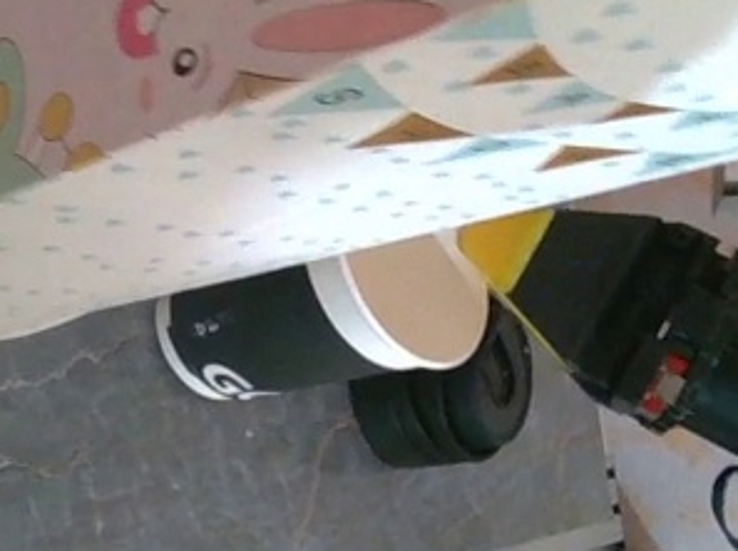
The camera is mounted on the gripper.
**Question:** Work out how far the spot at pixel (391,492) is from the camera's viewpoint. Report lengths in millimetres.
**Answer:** 518

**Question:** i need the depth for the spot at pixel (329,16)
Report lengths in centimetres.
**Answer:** 11.0

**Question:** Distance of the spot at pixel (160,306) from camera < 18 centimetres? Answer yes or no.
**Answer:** No.

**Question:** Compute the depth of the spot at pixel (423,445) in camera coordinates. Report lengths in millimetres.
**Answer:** 495

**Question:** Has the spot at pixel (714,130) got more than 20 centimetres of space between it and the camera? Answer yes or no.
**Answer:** No.

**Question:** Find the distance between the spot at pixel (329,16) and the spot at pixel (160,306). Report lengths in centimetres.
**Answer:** 29.1

